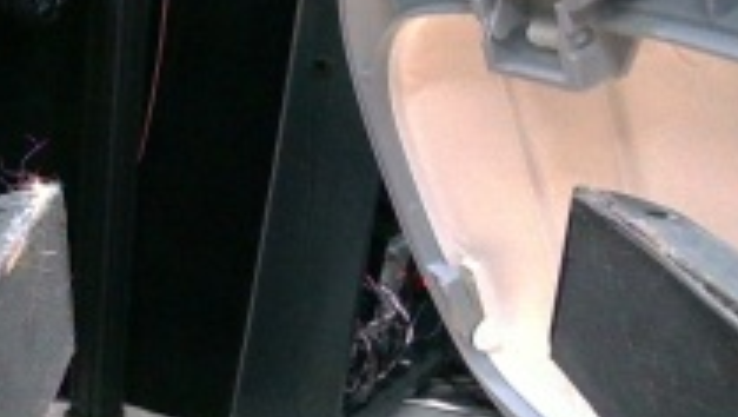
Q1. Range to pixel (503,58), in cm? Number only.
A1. 15.9

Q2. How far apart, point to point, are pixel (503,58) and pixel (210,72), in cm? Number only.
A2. 129.8

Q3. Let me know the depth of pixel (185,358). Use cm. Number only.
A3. 155.2

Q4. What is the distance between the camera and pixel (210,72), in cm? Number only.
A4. 139.6

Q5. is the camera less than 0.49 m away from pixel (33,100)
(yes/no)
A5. no

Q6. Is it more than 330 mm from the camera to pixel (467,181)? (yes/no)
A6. no

